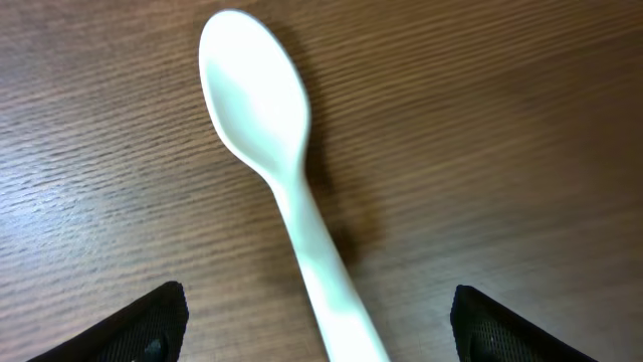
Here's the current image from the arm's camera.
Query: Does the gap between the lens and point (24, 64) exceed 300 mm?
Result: no
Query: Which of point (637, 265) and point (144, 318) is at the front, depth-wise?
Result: point (144, 318)
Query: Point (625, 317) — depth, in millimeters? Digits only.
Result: 138
